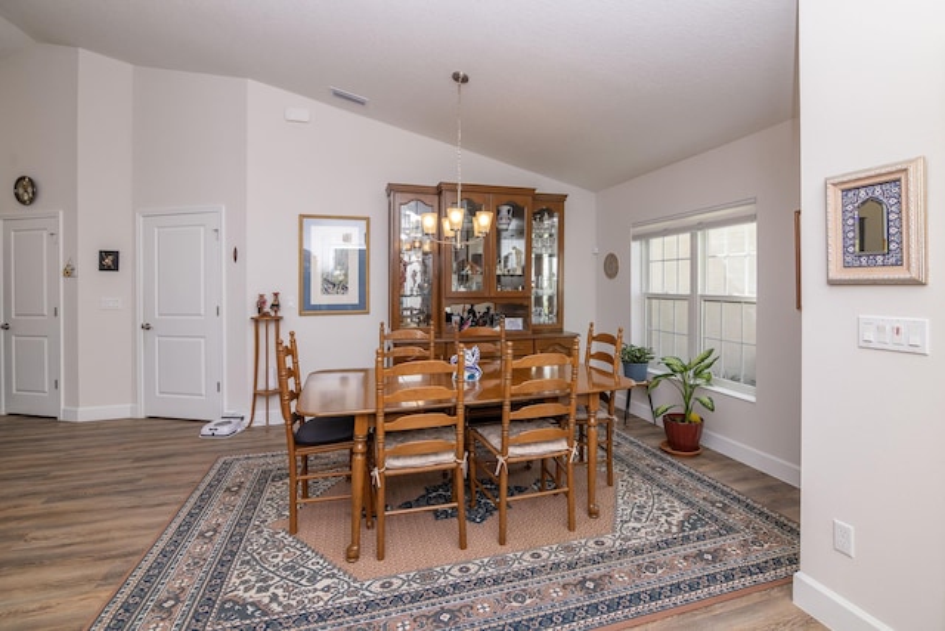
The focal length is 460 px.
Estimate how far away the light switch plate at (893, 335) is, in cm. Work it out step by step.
Edge pixels: (858, 332), (929, 336)
Real size ≈ 24.7 cm
Size in pixels = √((929 − 858)² + (336 − 332)²) = 71 px
Distance from the camera = focal length × real size ÷ size in pixels = 460 × 24.7 ÷ 71 = 160.0 cm
